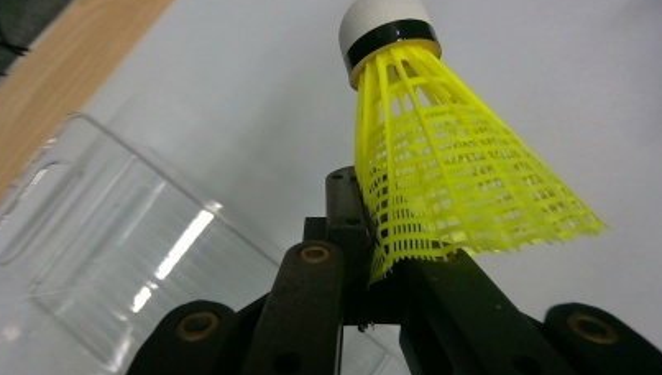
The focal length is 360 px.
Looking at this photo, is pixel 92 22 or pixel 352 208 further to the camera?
pixel 92 22

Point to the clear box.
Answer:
(115,236)

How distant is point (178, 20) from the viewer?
295 mm

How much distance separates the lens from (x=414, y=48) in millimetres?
88

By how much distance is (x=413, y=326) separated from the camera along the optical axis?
74mm

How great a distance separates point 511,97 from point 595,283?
14.9 centimetres

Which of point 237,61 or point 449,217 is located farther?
point 237,61

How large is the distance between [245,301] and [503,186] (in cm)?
23.3

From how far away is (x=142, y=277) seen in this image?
271mm

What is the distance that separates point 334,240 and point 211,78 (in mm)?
251

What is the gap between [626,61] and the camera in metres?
0.278

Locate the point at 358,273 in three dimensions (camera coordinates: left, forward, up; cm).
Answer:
(-0.6, 8.1, -2.0)

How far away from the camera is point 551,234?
6.8cm

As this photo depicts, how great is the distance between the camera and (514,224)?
0.070 metres

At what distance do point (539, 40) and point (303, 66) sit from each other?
0.189 meters

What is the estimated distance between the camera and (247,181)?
278 millimetres

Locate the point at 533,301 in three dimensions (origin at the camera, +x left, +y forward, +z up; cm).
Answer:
(-14.5, 25.9, -8.2)

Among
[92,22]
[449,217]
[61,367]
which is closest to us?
[449,217]
